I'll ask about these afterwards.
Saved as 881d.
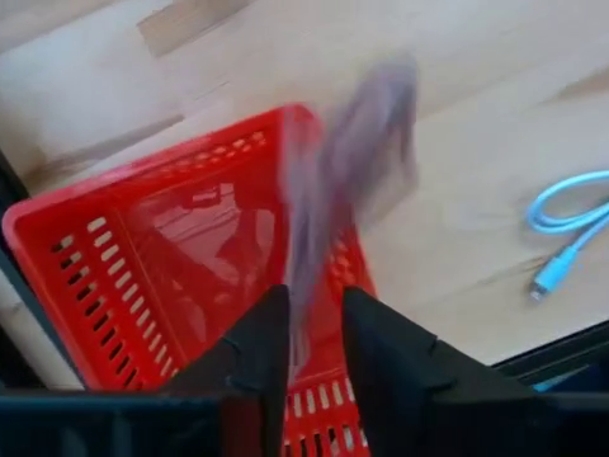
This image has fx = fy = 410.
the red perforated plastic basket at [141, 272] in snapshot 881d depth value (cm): 20.1
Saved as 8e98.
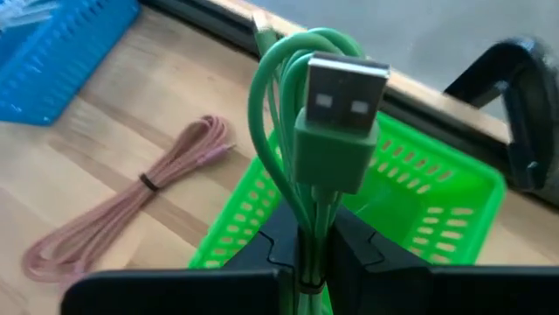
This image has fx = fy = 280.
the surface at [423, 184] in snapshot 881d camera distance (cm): 21.4
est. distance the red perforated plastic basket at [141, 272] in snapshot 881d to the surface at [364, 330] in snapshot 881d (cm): 15.3
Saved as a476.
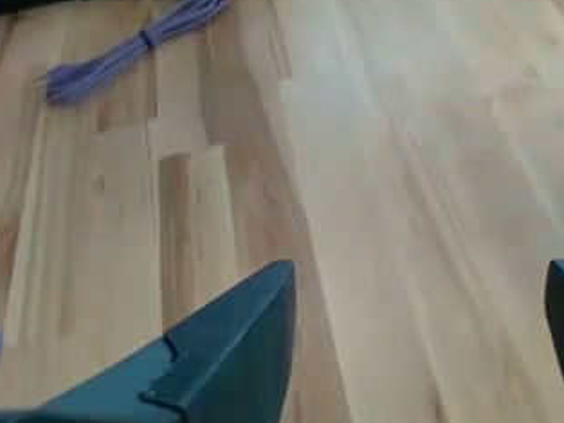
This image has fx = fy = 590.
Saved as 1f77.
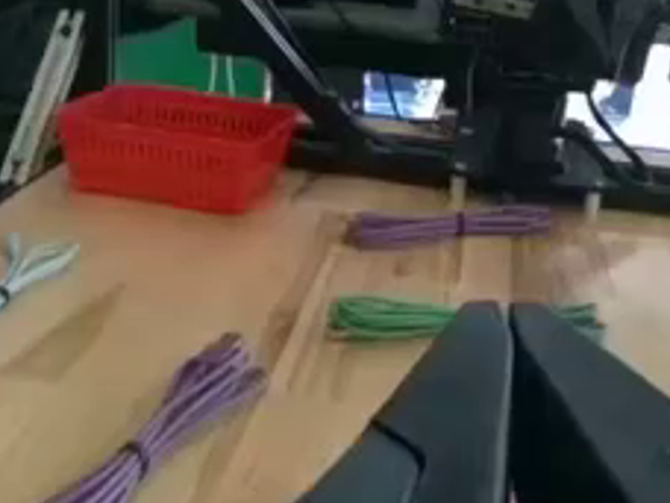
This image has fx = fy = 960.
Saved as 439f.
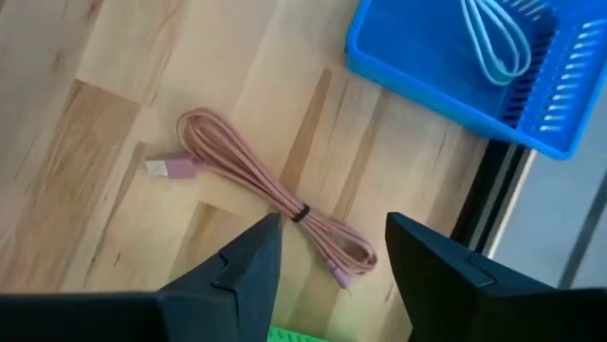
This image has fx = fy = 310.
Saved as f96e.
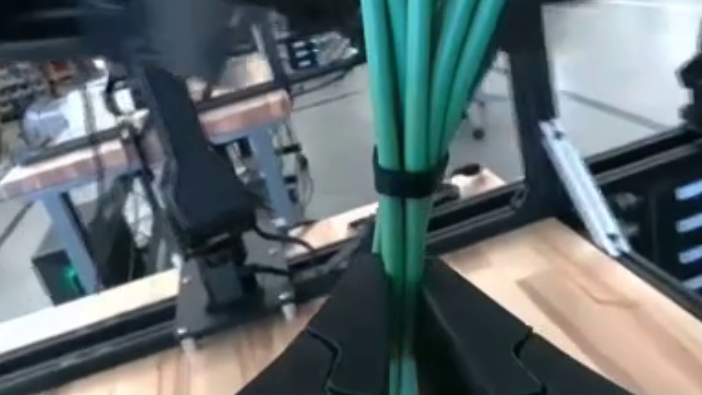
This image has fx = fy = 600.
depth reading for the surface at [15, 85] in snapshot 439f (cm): 17.4
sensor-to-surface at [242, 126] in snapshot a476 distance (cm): 41.1
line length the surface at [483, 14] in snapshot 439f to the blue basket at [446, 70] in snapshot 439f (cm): 4.3
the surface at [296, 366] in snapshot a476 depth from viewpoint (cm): 30.3
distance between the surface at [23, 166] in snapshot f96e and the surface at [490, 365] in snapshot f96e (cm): 190.7
